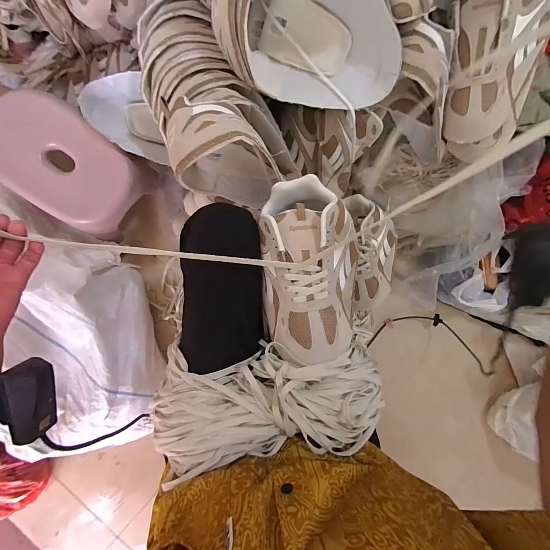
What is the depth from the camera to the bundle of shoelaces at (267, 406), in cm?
36.2
